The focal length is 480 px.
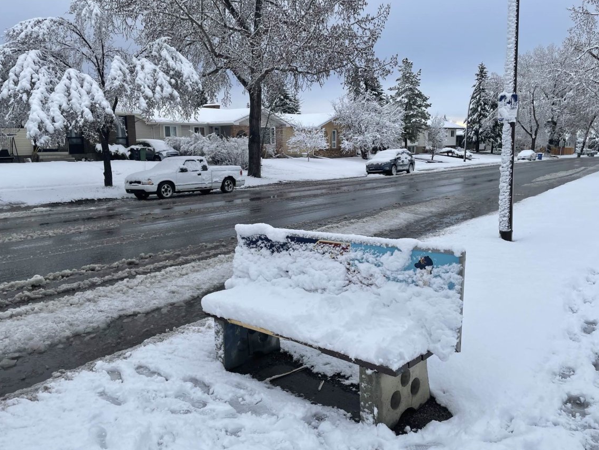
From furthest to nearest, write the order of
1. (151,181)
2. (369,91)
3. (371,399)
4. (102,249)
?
1. (369,91)
2. (151,181)
3. (102,249)
4. (371,399)

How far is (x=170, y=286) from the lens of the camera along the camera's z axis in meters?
6.56

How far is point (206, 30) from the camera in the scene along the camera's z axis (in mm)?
22418

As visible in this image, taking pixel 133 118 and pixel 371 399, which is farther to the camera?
pixel 133 118

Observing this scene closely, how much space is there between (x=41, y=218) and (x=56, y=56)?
316 inches

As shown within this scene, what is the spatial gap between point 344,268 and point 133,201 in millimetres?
15164

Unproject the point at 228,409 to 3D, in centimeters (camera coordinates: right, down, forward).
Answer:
(-50, 131, 340)

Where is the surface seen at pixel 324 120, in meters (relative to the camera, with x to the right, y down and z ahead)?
(2.61, -11.00, 50.75)

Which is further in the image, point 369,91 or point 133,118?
point 369,91

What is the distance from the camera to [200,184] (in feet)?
65.1

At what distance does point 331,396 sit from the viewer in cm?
369

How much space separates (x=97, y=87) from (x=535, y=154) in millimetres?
59460

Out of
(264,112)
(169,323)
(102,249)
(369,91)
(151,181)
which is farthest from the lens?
(369,91)

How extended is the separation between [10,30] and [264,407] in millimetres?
19195

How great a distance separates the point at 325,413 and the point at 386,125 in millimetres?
47621

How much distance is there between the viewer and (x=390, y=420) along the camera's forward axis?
10.6 feet

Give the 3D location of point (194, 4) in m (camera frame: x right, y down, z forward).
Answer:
(-4.71, -9.87, 21.53)

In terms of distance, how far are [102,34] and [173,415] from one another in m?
19.4

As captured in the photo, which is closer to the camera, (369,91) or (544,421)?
(544,421)

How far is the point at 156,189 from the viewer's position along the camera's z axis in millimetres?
18135

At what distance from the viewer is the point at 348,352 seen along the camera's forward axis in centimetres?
319

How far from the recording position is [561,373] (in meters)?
3.91

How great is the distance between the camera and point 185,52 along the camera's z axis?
78.8 ft
